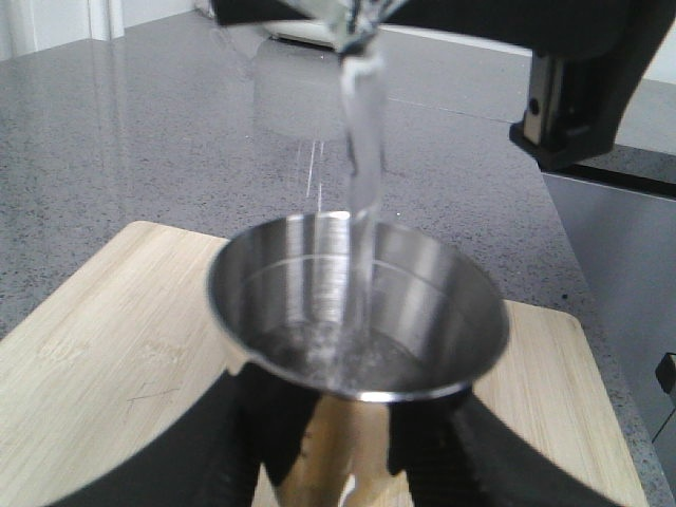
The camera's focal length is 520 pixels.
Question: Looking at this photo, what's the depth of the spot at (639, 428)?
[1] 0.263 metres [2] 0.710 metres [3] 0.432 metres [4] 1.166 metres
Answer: [1] 0.263 metres

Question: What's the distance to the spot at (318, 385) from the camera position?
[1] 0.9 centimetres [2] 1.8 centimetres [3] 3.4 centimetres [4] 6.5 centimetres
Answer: [4] 6.5 centimetres

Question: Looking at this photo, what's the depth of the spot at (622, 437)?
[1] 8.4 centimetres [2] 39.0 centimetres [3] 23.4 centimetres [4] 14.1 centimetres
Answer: [3] 23.4 centimetres

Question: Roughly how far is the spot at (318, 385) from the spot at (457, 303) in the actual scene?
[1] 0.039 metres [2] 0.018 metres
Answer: [1] 0.039 metres

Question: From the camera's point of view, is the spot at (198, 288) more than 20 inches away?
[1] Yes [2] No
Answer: [2] No

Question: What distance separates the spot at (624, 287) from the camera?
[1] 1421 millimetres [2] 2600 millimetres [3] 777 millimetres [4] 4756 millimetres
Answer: [3] 777 millimetres

